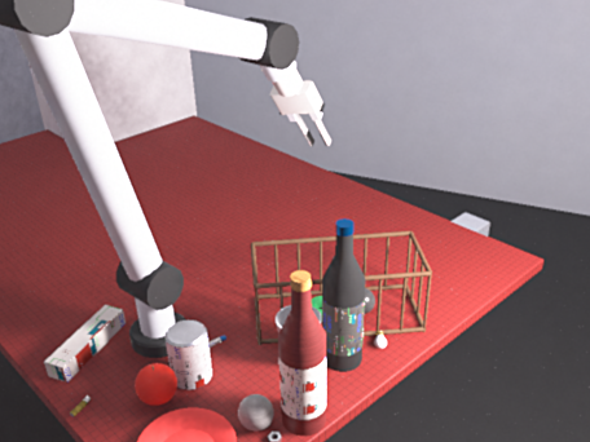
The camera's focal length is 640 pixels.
Operator: Next: the box located at (84, 343) or the bottle located at (302, 362), which is closer to the camera? Answer in a sentence.
Robot: The bottle is the nearer one.
Operator: depth of the surface at (115, 299)
Tell me briefly.
Robot: Looks like 1.41m.
Operator: Is the surface at (27, 344) or is the surface at (184, 16) the farther one from the camera? Answer in a sentence.
Robot: The surface at (27, 344) sits farther back.
